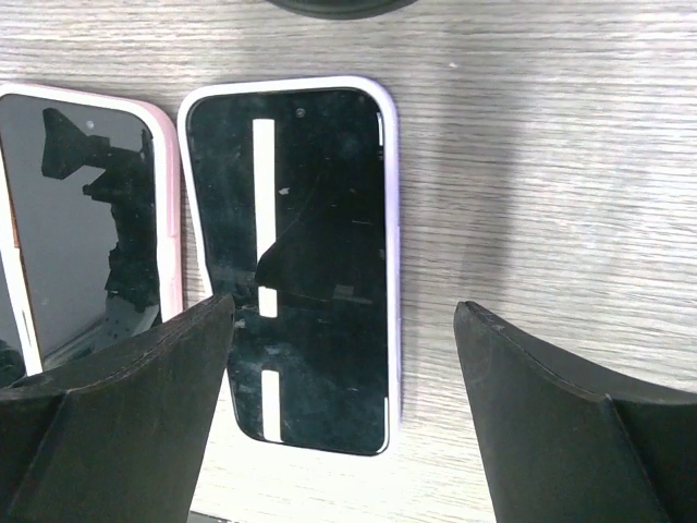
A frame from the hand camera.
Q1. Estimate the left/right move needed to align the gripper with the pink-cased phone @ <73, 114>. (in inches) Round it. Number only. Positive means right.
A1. -4

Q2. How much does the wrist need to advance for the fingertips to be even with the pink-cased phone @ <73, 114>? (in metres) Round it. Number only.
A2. 0.06

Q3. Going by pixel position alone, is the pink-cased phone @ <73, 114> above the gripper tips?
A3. yes

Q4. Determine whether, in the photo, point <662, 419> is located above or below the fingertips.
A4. below

